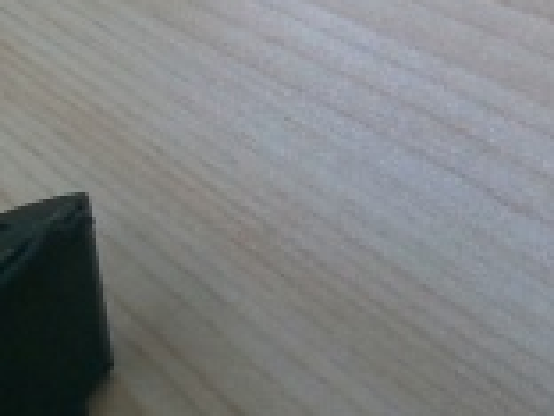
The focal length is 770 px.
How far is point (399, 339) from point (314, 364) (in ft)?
0.037

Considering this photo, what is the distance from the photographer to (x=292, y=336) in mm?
101

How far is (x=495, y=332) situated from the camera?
9.7 cm

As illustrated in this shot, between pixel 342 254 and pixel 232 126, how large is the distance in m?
0.026

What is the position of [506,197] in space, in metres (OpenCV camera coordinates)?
(0.032, -0.001, 0.104)

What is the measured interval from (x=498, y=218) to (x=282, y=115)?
0.035 metres

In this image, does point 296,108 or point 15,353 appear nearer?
point 15,353

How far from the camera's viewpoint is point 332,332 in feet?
0.329

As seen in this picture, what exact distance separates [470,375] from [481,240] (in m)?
0.018

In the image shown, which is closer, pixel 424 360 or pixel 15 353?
pixel 15 353

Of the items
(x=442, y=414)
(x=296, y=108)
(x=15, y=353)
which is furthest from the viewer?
(x=296, y=108)

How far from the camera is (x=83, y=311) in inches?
3.26

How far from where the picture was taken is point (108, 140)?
11.7 centimetres

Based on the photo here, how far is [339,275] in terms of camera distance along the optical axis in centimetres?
10.3

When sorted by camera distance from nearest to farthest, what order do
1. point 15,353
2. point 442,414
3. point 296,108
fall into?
point 15,353 → point 442,414 → point 296,108

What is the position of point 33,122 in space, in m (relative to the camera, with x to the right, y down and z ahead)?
(-0.035, -0.013, 0.120)

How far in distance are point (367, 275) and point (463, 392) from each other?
1.9cm

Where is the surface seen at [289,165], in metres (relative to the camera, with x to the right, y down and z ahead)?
(0.002, -0.006, 0.111)

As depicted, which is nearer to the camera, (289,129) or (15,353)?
(15,353)

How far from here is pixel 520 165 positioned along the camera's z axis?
0.105m

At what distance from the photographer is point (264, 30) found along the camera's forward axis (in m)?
0.121

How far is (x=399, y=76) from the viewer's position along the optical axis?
114 millimetres
